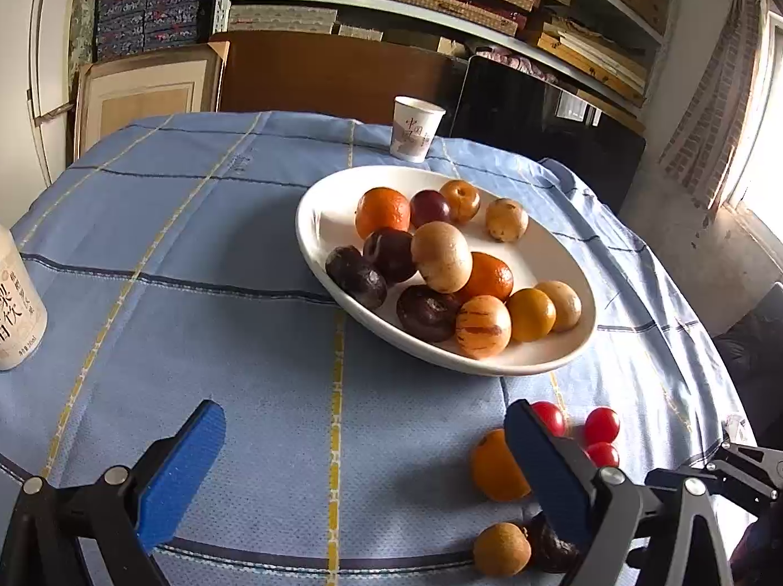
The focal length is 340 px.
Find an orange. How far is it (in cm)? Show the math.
Location: (383, 207)
Edge pixels: (355, 216), (409, 205)
Span in the image = sqrt((409 - 355)**2 + (216 - 205)**2) = 55 px
Actual span ~ 4.2 cm
Distance = focal length * actual span / span in the image = 340 * 4.2 / 55 = 26.0 cm
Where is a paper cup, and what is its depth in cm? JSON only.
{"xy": [417, 119], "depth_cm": 40.5}
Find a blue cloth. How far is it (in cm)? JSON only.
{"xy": [178, 290], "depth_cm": 21.3}
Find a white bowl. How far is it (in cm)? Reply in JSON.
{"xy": [327, 209], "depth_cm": 27.5}
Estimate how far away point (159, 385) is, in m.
0.16
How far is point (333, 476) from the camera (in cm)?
15.3
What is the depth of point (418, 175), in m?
0.34
